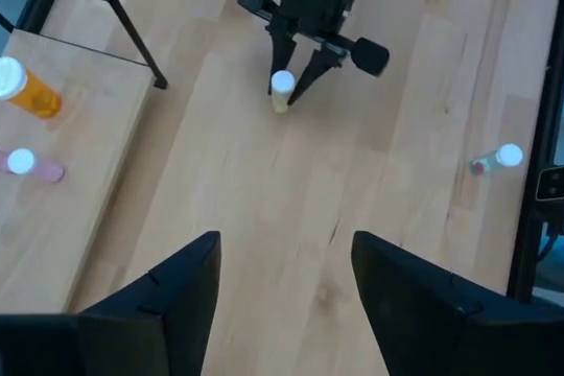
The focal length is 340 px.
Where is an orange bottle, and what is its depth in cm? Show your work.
Position in the image: (14, 85)
Edges: (16, 105), (30, 71)
Size in pixels = √((30 - 16)² + (105 - 71)²) = 37 px
True size ≈ 4.0 cm
Depth = focal length · true size / size in pixels = 340 · 4.0 / 37 = 36.8 cm
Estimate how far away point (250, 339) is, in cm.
41.7
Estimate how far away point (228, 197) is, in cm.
44.6
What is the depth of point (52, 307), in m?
0.379
